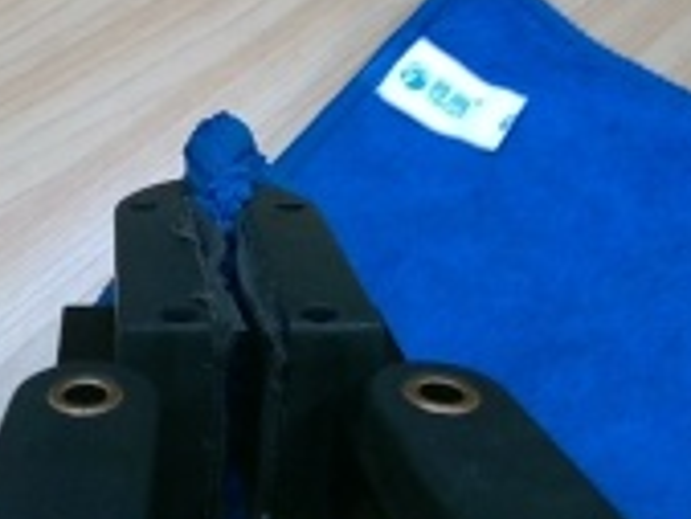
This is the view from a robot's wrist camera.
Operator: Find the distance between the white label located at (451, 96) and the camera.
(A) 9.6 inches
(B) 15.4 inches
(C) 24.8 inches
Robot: (A) 9.6 inches
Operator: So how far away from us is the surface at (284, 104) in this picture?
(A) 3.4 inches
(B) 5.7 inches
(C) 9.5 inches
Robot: (C) 9.5 inches
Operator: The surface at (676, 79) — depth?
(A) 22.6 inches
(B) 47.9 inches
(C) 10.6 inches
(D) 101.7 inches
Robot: (C) 10.6 inches
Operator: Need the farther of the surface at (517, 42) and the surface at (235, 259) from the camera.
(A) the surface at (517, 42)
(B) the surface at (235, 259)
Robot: (A) the surface at (517, 42)
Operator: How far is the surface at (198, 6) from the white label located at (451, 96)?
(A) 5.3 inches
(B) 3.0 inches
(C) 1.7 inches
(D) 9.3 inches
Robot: (B) 3.0 inches
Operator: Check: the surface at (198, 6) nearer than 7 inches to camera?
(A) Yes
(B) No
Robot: (B) No
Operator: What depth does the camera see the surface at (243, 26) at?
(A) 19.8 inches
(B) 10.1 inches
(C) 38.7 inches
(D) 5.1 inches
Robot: (B) 10.1 inches
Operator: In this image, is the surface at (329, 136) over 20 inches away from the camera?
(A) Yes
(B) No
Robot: (B) No
